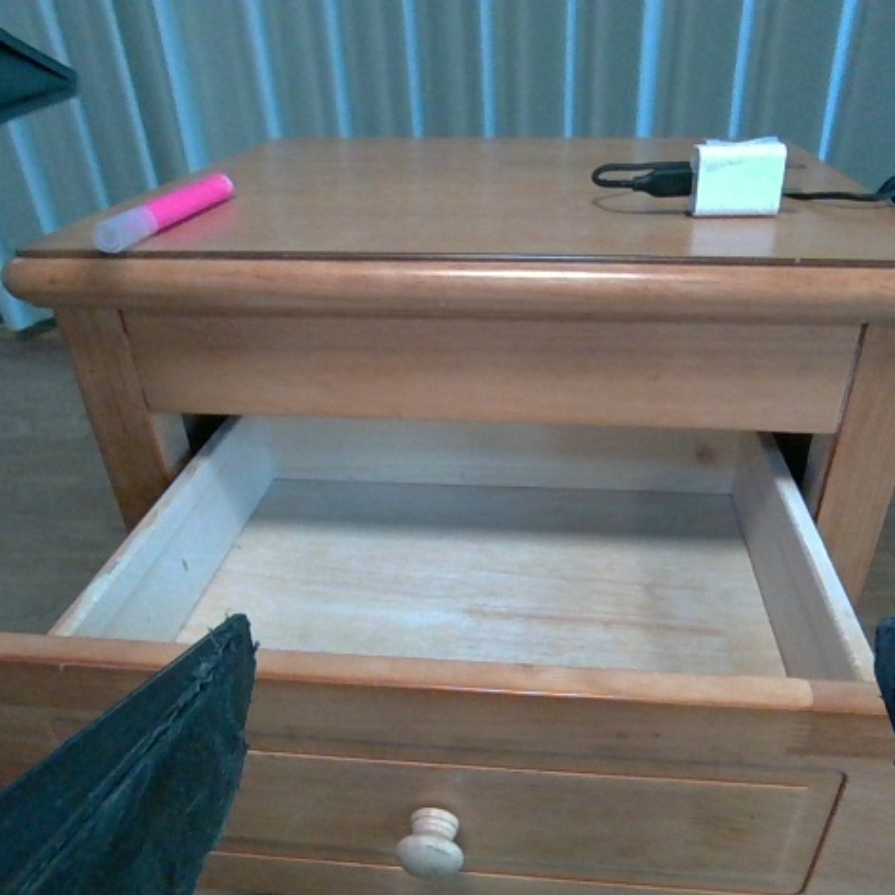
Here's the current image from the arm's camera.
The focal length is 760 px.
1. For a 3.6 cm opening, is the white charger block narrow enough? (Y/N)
N
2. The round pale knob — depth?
27.1 cm
